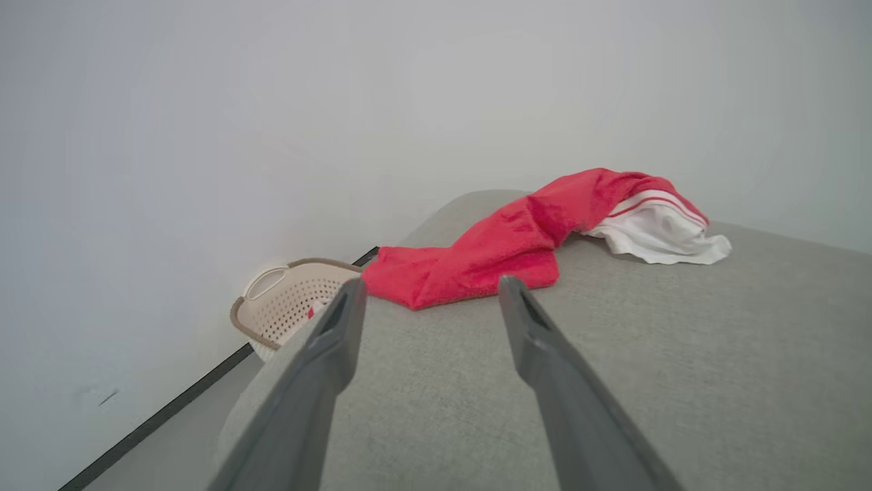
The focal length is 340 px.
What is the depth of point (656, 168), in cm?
54.9
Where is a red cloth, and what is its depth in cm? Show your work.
Location: (425, 277)
Opposite edges: (515, 200), (548, 285)
Apparent size = √((548 - 515)² + (285 - 200)²) = 91 px
Actual size ≈ 9.1 cm
Depth = focal length × actual size / apparent size = 340 × 9.1 / 91 = 34.0 cm
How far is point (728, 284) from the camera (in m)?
0.307
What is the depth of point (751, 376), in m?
0.224
